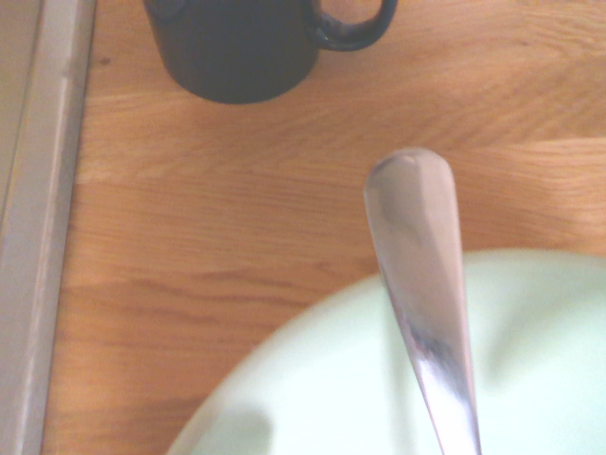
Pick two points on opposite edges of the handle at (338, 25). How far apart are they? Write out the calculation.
Actual span ~ 3.7 cm
Edges: (309, 25), (388, 25)
Span in the image = 388 - 309 = 79 px
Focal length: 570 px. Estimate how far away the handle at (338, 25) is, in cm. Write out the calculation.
Depth = focal length * actual span / span in the image = 570 * 3.7 / 79 = 26.7 cm
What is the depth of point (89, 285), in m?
0.242
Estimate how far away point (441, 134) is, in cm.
28.2
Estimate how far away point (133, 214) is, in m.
0.258
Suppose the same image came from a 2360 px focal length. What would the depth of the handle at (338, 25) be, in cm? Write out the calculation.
Depth = focal length * actual span / span in the image = 2360 * 3.7 / 79 = 110.5 cm
